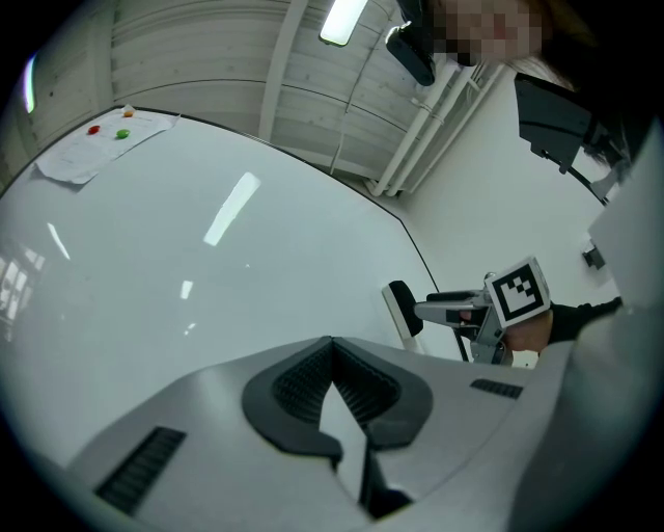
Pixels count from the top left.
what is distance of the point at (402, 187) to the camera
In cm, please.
It's roughly 158.2cm from the lens.
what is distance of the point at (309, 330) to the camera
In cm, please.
It's roughly 17.1cm from the lens.
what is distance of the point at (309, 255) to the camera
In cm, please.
It's roughly 23.9cm from the lens.
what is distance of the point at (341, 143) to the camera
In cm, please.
It's roughly 125.2cm from the lens.
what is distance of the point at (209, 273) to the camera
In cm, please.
It's roughly 13.7cm from the lens.
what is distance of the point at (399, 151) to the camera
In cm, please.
It's roughly 118.9cm from the lens.
